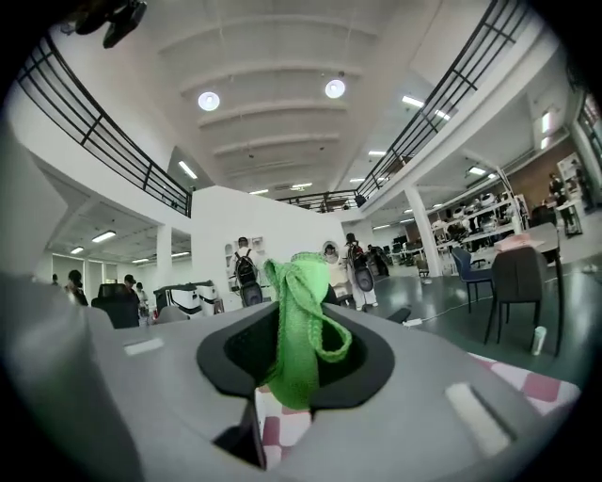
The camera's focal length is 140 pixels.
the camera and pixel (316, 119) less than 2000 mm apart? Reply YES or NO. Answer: NO
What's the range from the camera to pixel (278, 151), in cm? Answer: 586.0 cm
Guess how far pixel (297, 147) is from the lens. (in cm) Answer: 586.2 cm
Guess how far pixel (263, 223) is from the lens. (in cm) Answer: 338.9 cm
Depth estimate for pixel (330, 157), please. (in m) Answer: 6.734 m
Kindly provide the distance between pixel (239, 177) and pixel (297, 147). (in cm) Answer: 337.0 cm
